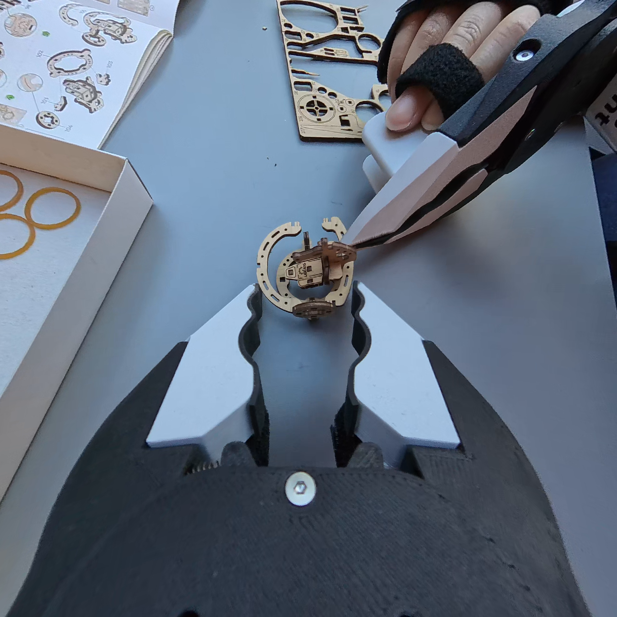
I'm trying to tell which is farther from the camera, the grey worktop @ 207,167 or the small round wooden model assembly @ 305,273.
the grey worktop

